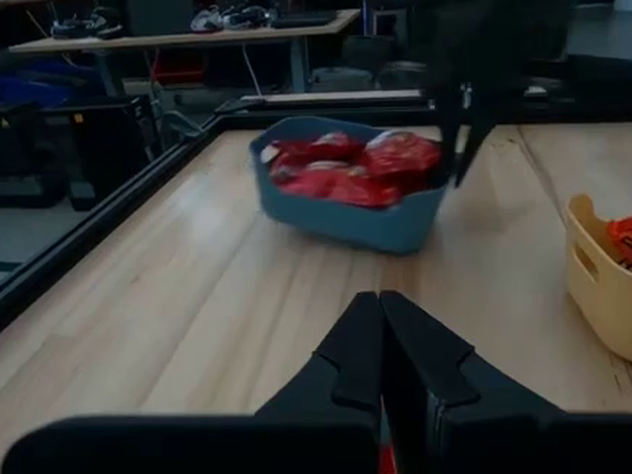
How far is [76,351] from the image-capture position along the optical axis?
299 mm

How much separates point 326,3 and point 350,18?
1.016m

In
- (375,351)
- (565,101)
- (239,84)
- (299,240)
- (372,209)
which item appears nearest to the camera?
(375,351)

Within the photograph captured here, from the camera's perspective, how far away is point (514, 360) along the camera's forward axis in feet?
0.841

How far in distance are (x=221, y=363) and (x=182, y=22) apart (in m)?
2.562

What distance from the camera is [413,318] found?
0.088m

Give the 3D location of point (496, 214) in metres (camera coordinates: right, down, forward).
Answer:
(0.152, -0.019, 0.394)

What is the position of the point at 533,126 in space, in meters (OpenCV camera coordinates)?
(0.265, -0.135, 0.567)

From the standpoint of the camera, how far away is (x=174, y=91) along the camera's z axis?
352.3cm

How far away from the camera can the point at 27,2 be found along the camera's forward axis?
3095mm

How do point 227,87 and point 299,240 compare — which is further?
point 227,87

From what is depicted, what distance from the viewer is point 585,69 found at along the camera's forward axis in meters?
0.283

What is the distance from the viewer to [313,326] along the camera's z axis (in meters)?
0.297

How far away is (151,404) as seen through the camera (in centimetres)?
25.6

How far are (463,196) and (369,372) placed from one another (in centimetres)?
38.7

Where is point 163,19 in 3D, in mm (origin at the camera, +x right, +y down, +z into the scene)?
(-796, -1133, 2467)

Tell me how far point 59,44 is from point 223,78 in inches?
34.44

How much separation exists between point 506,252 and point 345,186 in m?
0.129

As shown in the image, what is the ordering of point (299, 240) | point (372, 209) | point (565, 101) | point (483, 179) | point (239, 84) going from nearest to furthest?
point (372, 209)
point (299, 240)
point (483, 179)
point (565, 101)
point (239, 84)

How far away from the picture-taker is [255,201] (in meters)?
0.462

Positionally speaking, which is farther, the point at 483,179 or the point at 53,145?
the point at 53,145

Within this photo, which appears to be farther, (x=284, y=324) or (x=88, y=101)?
(x=88, y=101)

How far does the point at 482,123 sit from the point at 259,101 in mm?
447
